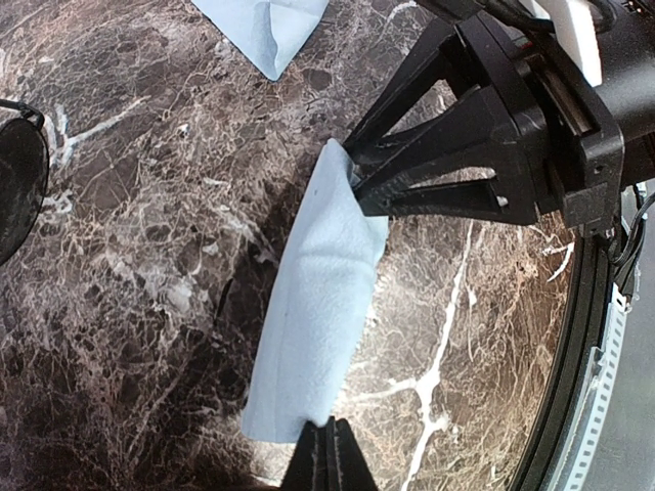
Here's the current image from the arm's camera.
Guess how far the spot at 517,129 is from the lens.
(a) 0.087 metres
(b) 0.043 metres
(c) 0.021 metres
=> a
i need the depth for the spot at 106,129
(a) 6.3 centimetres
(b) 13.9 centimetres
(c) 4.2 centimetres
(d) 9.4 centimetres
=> b
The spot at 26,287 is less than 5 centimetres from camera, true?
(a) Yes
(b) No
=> b
